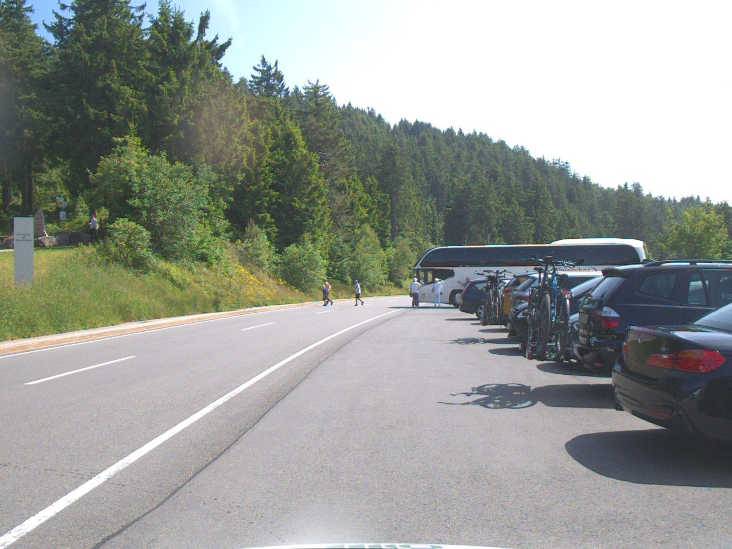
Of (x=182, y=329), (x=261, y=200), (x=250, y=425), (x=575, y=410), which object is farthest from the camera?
(x=261, y=200)

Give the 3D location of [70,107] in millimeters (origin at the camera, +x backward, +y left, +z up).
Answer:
(-52677, 21344, 11498)

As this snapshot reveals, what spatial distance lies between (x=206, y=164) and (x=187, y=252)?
28.4 ft

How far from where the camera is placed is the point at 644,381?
6.27 metres

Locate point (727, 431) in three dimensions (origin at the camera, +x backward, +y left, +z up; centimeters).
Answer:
(-569, -274, -113)

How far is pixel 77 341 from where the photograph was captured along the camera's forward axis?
2048 centimetres

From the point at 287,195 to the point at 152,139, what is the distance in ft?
74.1

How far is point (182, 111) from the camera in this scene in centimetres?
4870

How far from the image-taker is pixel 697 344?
19.4 feet

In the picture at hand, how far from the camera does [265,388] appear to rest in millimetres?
10140

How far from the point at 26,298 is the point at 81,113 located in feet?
105

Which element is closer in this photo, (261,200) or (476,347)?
(476,347)

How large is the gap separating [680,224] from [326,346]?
65.1 ft

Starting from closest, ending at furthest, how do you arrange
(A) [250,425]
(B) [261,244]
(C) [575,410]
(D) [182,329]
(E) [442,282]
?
1. (A) [250,425]
2. (C) [575,410]
3. (D) [182,329]
4. (E) [442,282]
5. (B) [261,244]

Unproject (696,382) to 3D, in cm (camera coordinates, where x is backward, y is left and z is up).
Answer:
(-573, -252, -79)

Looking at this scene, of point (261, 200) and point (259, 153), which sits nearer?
point (261, 200)

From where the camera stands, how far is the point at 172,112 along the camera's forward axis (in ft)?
154

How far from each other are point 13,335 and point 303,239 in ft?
151

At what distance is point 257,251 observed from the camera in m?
55.5

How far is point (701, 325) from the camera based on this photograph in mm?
6372

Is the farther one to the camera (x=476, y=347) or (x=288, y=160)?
(x=288, y=160)

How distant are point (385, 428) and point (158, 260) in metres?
33.6

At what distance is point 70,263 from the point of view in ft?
106
